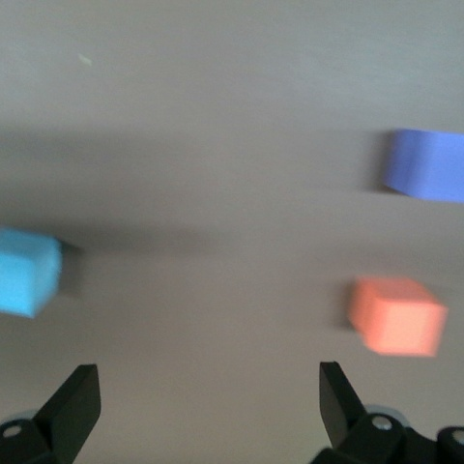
To push the blue block at pixel x=14, y=265 off the nearer of the photo's left and right edges, which side of it do I poke, left or right? Answer: right
Which side of the orange block at pixel x=398, y=318, left or right from the camera's view, is nearer to the blue block at pixel x=14, y=265 for a hand to reach in? Answer: left
